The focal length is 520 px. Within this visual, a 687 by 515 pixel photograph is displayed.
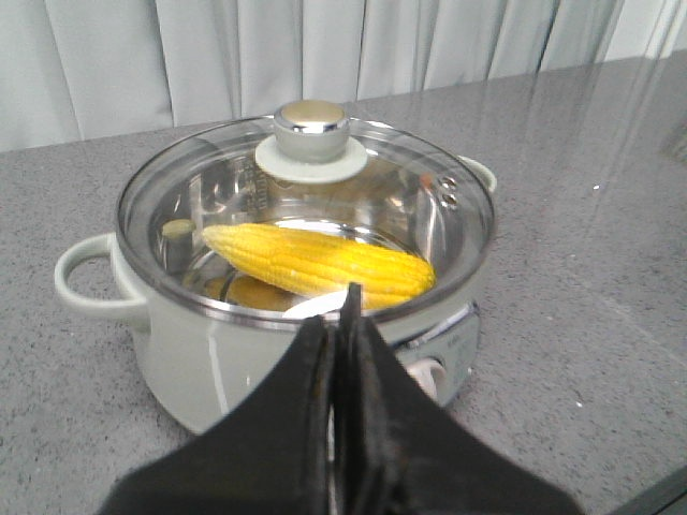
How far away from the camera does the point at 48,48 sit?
61.0 centimetres

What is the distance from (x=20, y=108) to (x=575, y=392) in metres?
0.664

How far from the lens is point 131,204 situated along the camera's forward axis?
0.336m

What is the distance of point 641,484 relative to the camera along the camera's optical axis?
1.105 ft

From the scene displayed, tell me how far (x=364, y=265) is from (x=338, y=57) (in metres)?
0.519

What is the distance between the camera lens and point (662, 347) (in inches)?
16.99

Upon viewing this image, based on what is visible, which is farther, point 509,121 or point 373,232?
point 509,121

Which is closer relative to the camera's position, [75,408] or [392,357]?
[392,357]

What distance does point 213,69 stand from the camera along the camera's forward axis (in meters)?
0.711

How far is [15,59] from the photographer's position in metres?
0.602

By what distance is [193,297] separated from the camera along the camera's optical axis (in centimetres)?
26.2

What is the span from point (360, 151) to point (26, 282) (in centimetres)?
33.4

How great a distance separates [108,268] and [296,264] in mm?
220

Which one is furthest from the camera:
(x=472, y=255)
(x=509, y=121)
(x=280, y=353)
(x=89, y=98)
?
(x=509, y=121)

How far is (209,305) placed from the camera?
25.8 cm

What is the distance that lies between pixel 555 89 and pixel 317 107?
705 millimetres

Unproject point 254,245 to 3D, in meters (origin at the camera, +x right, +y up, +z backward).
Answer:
(-0.065, -0.008, -0.381)

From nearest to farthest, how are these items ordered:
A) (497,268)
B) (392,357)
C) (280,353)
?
(392,357) < (280,353) < (497,268)

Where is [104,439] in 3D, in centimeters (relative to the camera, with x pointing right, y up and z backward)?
(-15.7, -13.5, -34.8)

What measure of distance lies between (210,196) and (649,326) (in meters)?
0.381

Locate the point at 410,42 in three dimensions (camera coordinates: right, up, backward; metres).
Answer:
(0.103, 0.299, -0.826)

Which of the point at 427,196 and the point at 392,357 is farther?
the point at 427,196

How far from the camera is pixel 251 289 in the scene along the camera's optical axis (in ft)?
1.300
